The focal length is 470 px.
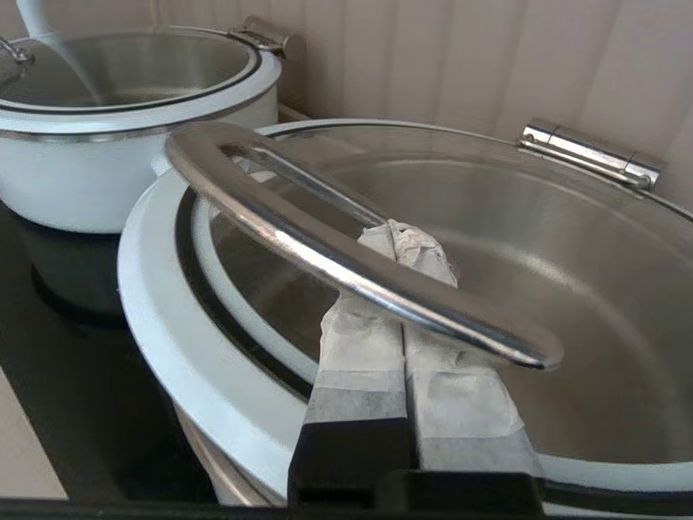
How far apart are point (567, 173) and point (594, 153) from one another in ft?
0.158

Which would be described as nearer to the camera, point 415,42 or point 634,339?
point 634,339

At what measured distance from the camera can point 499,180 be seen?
1.124ft

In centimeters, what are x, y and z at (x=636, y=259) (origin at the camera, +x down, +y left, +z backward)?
(0.0, -18.2, -28.4)

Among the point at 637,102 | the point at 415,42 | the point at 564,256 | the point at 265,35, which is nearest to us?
the point at 564,256

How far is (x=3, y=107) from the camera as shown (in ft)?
1.338

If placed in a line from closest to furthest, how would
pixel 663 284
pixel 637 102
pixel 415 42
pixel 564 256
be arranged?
pixel 663 284 → pixel 564 256 → pixel 637 102 → pixel 415 42

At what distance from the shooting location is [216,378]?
125 millimetres

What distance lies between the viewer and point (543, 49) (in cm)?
41.6

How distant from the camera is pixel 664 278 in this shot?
26.7 centimetres

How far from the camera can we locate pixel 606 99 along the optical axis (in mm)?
391

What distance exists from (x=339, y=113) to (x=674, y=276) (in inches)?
18.68

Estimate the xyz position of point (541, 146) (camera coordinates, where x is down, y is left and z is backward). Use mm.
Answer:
(-95, -165, -387)

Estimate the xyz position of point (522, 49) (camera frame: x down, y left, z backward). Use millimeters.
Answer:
(-198, -165, -430)

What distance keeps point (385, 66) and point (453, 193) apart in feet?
0.903

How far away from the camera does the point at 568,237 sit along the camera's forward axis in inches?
12.61

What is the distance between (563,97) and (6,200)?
0.564 m

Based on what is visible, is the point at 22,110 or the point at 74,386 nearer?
the point at 74,386

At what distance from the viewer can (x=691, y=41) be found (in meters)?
0.336

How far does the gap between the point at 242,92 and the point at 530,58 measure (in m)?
0.278

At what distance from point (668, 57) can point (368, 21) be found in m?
0.326

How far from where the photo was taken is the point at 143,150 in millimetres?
421

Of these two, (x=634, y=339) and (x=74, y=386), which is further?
(x=74, y=386)
